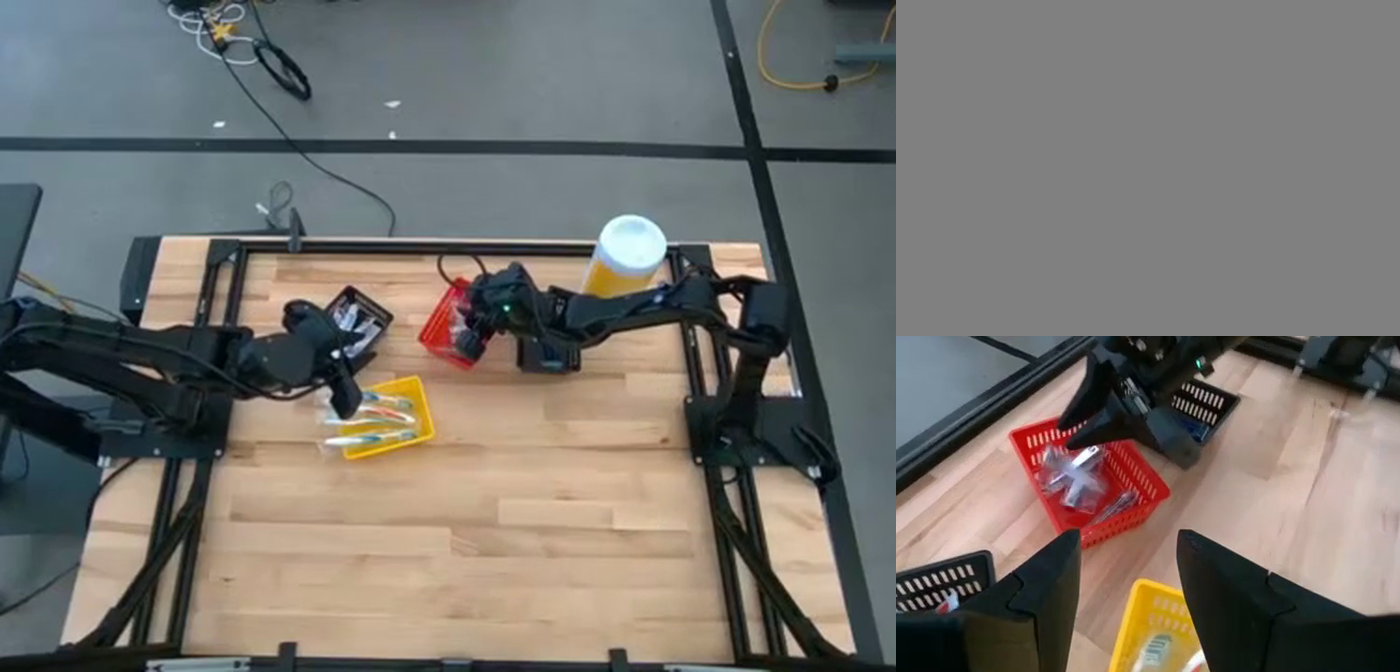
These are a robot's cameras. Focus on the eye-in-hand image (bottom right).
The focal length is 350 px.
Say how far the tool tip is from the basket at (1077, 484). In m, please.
0.281 m

